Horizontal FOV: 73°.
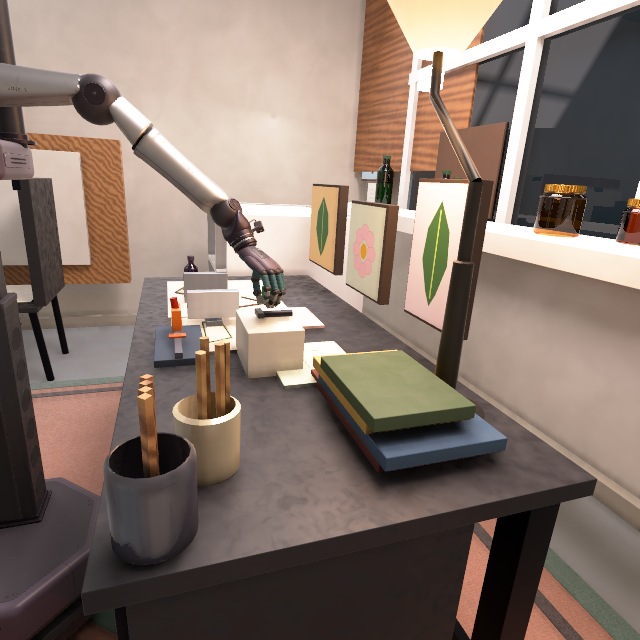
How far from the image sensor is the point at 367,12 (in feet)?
11.658

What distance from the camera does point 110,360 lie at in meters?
2.993

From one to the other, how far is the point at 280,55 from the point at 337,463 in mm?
3653

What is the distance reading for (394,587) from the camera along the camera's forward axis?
713mm

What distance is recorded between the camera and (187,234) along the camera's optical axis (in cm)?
368.5

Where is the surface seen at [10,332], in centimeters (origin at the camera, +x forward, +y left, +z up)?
(112.4, 80.1, -3.2)

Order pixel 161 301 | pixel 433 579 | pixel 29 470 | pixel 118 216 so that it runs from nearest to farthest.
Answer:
pixel 433 579
pixel 29 470
pixel 161 301
pixel 118 216

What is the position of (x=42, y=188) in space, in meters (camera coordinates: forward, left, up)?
(2.543, 1.626, 0.771)

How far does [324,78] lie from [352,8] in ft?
1.899

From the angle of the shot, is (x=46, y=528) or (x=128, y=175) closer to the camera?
(x=46, y=528)

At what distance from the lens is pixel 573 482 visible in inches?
29.13

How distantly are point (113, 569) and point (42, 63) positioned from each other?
368.0 centimetres

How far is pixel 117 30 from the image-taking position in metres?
3.115

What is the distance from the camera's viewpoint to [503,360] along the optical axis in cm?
246.3

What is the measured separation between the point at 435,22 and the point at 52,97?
0.781 metres

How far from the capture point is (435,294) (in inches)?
44.71

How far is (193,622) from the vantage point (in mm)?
600

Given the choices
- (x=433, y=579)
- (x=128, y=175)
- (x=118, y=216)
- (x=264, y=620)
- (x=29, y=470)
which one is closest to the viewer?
(x=264, y=620)

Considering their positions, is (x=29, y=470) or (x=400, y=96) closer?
(x=29, y=470)

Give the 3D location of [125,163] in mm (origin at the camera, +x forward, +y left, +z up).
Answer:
(3381, 1515, 1219)

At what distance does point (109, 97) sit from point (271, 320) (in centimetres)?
60.0

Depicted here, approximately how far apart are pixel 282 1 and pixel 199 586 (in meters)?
4.011
